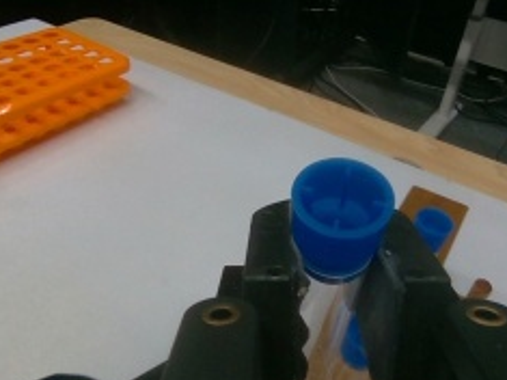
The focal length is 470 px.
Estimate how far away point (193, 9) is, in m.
1.623
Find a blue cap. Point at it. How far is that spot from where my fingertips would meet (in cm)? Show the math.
Where the fingertips would meet: pixel (316, 245), depth ~ 11.2 cm
Blue cap: pixel (341, 199), depth ~ 8.8 cm
Forward = object depth - fingertip depth = 8.8 - 11.2 = -2.4 cm
Right of the fingertips ~ 0.3 cm
Down from the fingertips ~ -1.0 cm
Total distance = sqrt(forward**2 + right**2 + down**2) = sqrt((-2.4)**2 + 0.3**2 + (-1.0)**2) = 2.6 cm
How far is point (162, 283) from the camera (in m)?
0.322
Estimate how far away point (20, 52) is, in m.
0.466
